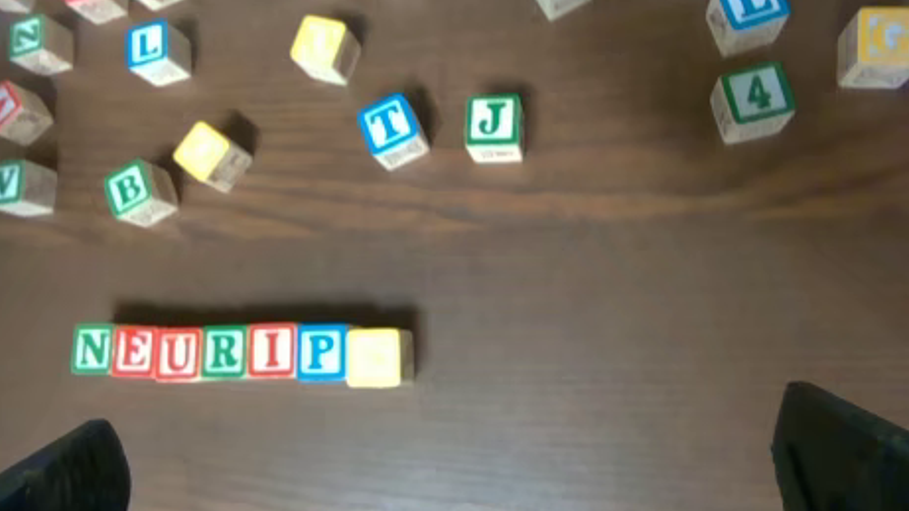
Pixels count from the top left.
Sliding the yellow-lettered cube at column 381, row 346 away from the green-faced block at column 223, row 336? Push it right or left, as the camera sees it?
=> right
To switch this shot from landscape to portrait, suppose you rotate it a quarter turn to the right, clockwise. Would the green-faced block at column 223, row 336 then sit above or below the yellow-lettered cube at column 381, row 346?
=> above
